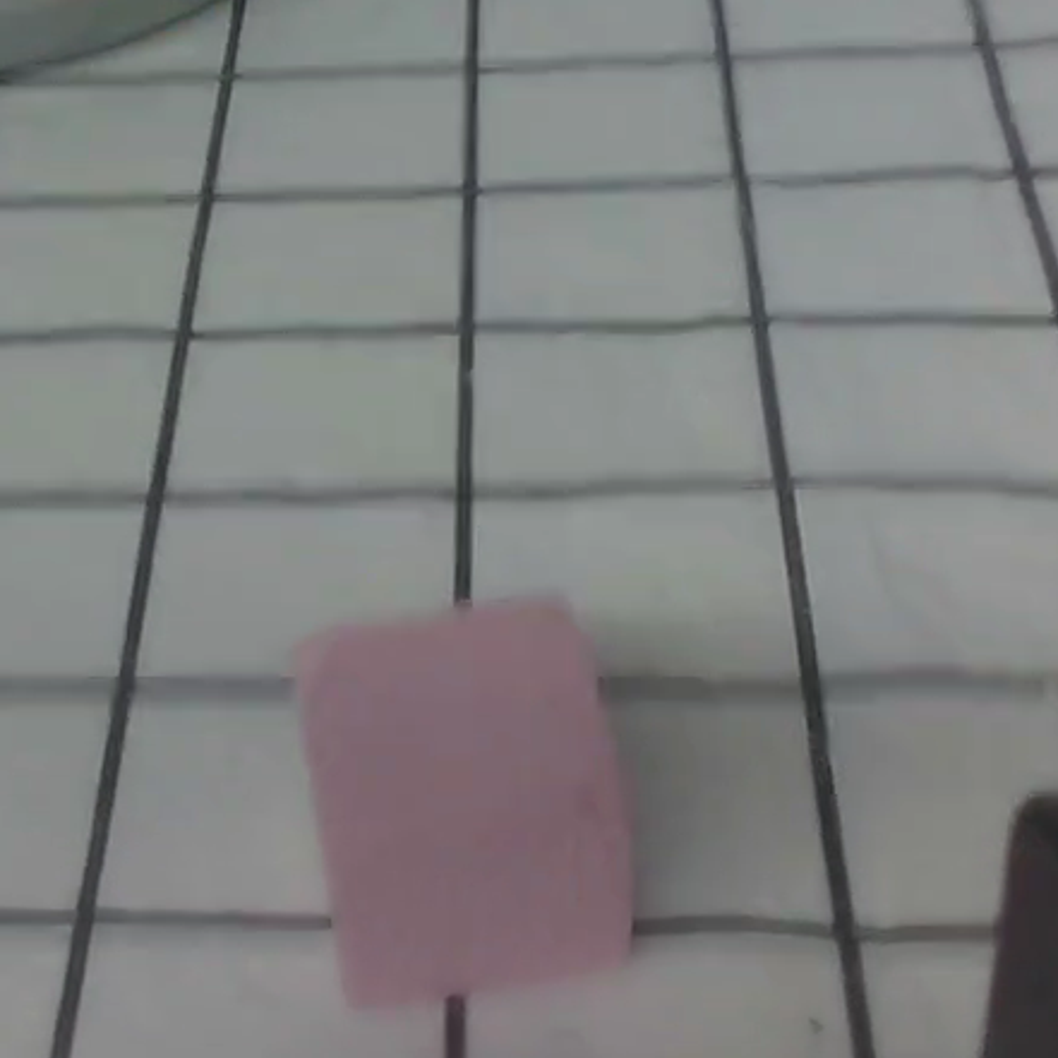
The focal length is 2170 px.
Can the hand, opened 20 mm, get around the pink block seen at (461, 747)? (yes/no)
no

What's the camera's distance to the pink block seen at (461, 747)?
25.0 cm

